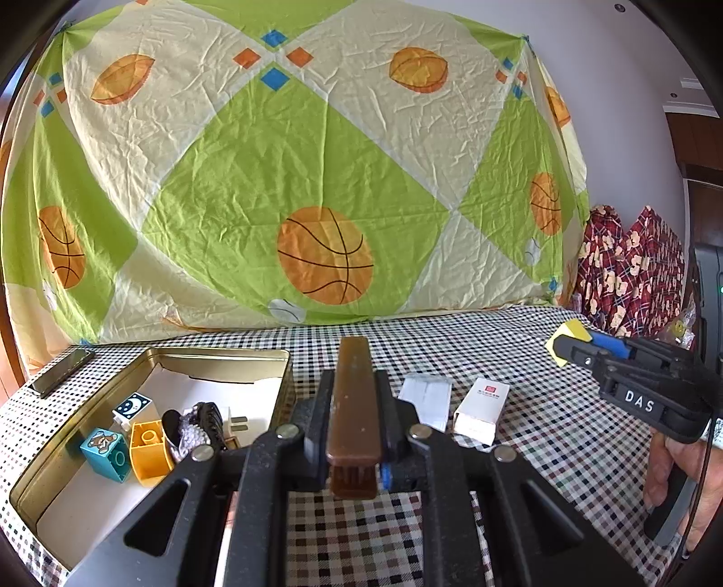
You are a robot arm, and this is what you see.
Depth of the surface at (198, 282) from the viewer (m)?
Roughly 0.40 m from the viewpoint.

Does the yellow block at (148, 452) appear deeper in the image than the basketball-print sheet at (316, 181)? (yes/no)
No

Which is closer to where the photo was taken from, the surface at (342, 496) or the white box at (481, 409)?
The surface at (342, 496) is nearer.

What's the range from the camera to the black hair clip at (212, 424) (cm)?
Approximately 17 cm.

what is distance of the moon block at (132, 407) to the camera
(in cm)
About 18 cm from the camera.

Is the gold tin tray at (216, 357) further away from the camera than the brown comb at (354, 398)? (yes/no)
Yes

